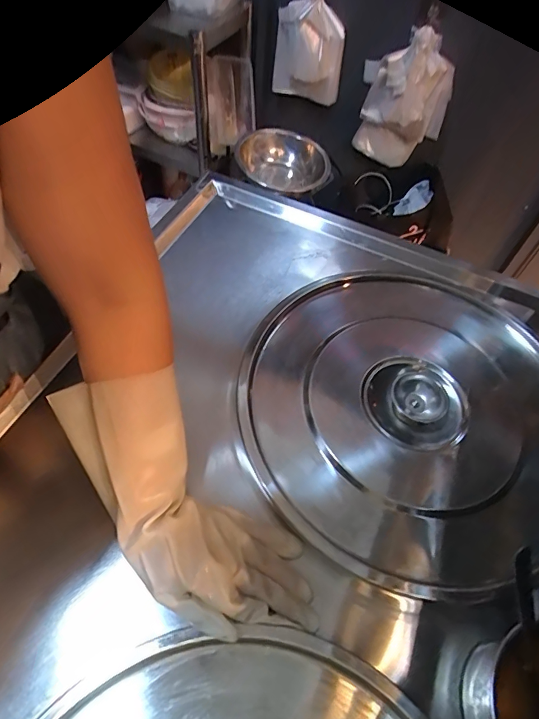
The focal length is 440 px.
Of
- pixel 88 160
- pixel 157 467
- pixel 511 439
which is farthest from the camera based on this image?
pixel 511 439

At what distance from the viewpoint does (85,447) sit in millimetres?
370

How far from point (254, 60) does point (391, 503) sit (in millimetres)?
1207

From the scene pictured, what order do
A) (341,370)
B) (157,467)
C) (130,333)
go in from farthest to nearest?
(341,370)
(157,467)
(130,333)

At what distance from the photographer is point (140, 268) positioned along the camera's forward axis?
0.314 m

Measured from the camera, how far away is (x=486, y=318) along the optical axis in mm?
581

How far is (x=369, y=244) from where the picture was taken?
633 millimetres

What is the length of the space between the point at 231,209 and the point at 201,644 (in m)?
0.564

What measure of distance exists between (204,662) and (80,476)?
198mm

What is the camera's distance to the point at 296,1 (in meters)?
1.044

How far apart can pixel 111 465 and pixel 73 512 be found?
4.15 inches

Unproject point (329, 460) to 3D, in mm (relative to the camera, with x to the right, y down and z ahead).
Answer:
(63, 105, 457)

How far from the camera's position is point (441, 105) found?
1.036m

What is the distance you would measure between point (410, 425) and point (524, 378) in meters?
0.147

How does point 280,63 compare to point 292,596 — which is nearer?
point 292,596

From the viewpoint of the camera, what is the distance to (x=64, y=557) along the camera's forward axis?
1.301ft

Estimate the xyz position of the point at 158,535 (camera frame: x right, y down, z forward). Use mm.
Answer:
(-90, 143, 356)

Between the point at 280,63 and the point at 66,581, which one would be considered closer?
the point at 66,581

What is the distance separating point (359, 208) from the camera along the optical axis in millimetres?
1253

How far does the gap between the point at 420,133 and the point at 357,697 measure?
1.152m

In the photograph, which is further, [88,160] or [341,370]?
[341,370]

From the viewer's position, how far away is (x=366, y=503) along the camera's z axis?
43.4cm

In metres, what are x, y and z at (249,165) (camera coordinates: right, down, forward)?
(-0.052, -0.506, 1.142)
